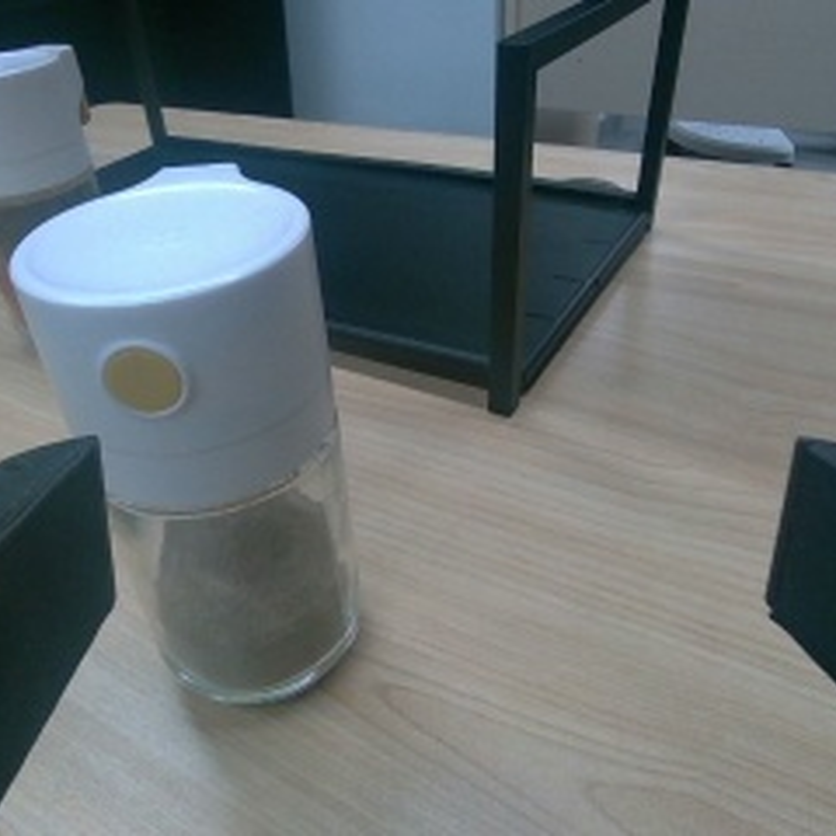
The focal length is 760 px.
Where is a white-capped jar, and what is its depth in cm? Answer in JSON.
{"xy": [165, 276], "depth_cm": 12.7}
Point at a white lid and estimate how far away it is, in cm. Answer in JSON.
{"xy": [5, 95], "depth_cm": 30.3}
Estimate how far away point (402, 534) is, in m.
0.256
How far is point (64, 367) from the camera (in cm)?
13.4
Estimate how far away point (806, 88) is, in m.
1.434
